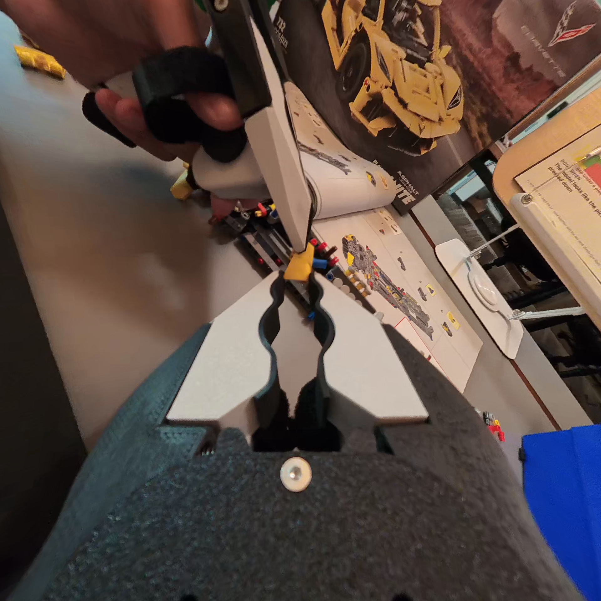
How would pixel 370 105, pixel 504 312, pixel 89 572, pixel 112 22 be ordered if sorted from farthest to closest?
1. pixel 504 312
2. pixel 370 105
3. pixel 112 22
4. pixel 89 572

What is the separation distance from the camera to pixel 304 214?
12.9 cm

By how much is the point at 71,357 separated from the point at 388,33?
502 millimetres

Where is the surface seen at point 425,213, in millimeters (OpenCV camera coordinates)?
(254, -177, 512)

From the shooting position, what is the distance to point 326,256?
0.22m

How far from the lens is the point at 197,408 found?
0.07 meters

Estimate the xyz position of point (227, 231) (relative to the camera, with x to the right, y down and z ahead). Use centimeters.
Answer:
(-6.3, -6.0, 21.8)

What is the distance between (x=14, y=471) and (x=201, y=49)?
0.18 m

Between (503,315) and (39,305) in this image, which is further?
(503,315)

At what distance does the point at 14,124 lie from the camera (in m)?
0.16

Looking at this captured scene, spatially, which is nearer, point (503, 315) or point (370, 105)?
point (370, 105)

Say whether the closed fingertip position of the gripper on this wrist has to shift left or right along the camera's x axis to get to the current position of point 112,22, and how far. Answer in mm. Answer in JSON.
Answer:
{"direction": "left", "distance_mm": 90}

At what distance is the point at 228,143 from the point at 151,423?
0.13 meters

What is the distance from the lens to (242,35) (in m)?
0.10

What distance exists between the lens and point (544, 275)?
1686 mm

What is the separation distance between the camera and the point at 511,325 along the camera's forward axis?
1.569 ft

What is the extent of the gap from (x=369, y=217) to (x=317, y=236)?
12.4 centimetres

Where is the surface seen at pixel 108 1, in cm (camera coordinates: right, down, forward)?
(-8.7, -13.6, 11.5)

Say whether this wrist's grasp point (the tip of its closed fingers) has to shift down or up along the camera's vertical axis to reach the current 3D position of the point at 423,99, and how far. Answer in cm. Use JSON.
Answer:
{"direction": "up", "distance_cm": 26.4}

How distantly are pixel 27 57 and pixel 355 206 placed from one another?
0.998ft

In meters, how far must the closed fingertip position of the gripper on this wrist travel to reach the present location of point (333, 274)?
0.08

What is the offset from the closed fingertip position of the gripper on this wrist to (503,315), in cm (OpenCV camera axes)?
(38.2, 4.4, 32.2)

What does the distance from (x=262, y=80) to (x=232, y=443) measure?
0.13 m

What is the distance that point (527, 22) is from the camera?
0.901ft

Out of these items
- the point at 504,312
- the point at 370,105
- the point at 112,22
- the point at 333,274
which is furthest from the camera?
the point at 504,312

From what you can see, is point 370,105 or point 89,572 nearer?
point 89,572

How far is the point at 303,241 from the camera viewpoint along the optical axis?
13.2 cm
